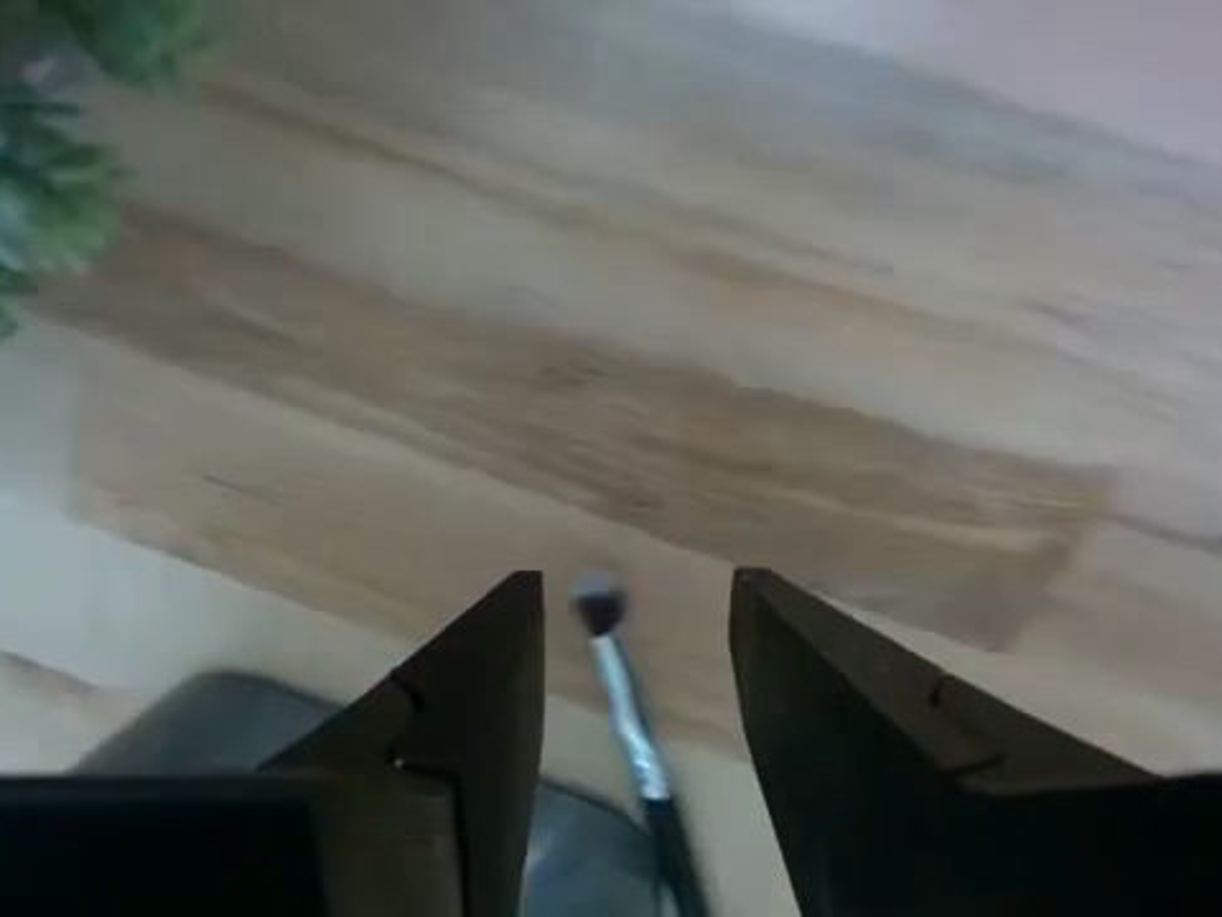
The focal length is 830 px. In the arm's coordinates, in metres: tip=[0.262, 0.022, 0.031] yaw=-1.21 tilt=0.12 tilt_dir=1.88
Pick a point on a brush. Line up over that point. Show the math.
Brush: at (599, 594)
Where the gripper would land: (658, 482)
Error right in the image: about -0.012 m
Error up in the image: about -0.025 m
Image right, in the arm's axes = (cos(yaw), sin(yaw)) = (cos(-1.21), sin(-1.21)) = (0.353, -0.936)
Image up, in the arm's axes = (-sin(yaw), cos(yaw)) = (0.936, 0.353)
Move = error right * image right + error up * image up = -0.012 * (0.353, -0.936) + (-0.025) * (0.936, 0.353) = (-0.028, 0.002) m
New position = tip + move = (0.262, 0.022) + (-0.028, 0.002) = (0.234, 0.024) m
Length of the move = sqrt((-0.028)^2 + 0.002^2) = 0.028 m
Lined up already (within 0.02 m)? 0.028 >= 0.02, so no
